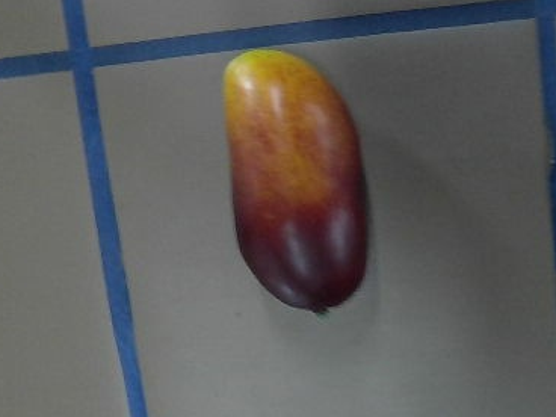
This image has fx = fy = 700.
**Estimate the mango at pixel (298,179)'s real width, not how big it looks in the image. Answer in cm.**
My estimate is 6.1 cm.

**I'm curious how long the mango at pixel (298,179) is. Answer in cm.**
12.0 cm end to end.

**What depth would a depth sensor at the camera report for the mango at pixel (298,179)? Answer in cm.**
Estimated at 30.8 cm.

